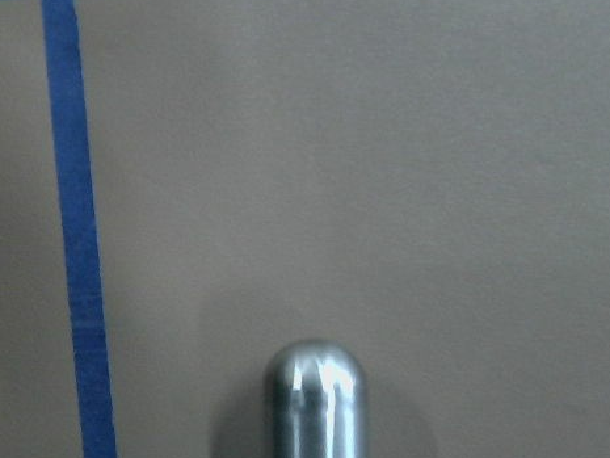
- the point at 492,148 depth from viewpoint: 15.5 centimetres.
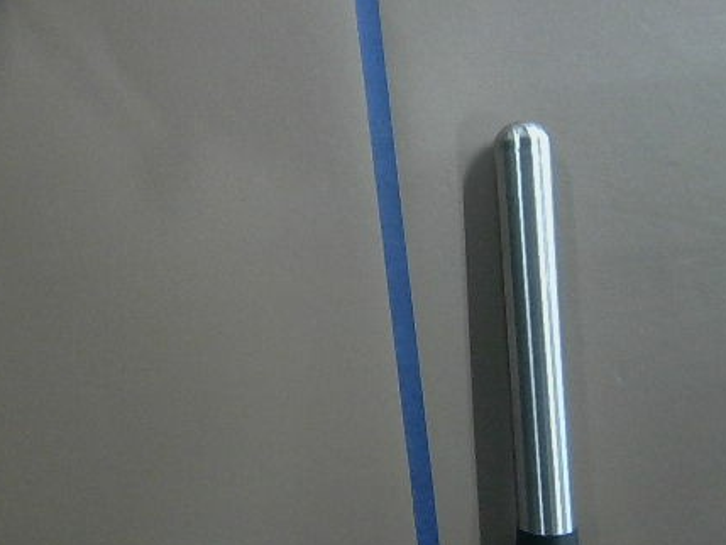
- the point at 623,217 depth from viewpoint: 35.3 centimetres.
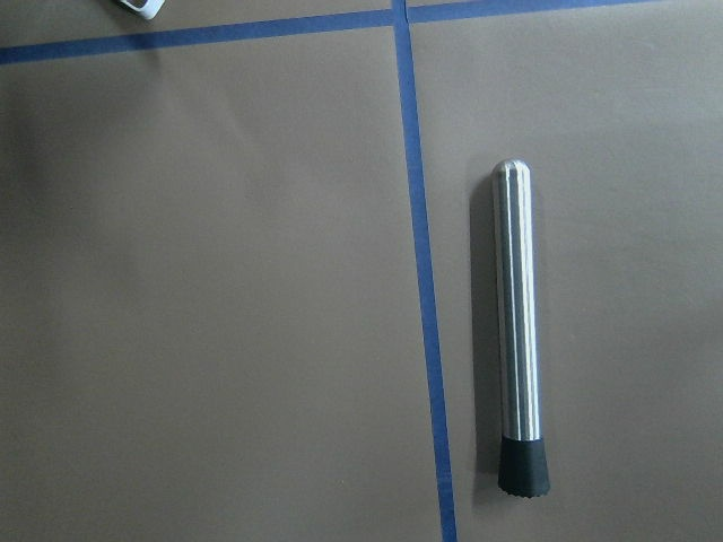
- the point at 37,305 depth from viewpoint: 33.3 centimetres.
